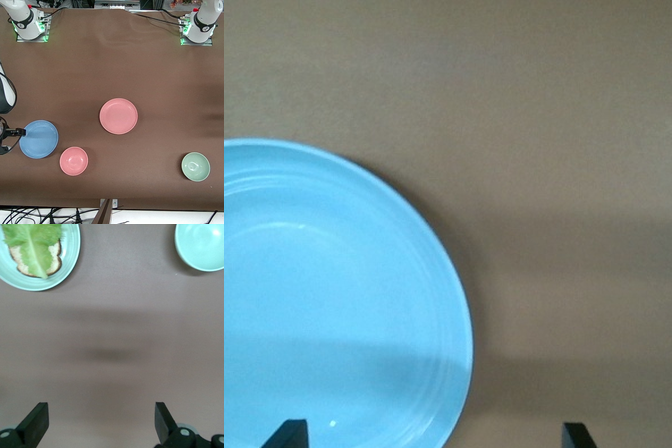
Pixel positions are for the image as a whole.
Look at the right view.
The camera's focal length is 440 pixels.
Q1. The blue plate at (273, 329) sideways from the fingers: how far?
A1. left: 9.2 centimeters

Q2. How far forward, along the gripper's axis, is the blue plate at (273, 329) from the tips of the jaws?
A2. 7.1 centimeters

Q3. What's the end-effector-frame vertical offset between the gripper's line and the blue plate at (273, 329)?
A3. up: 2.2 centimeters

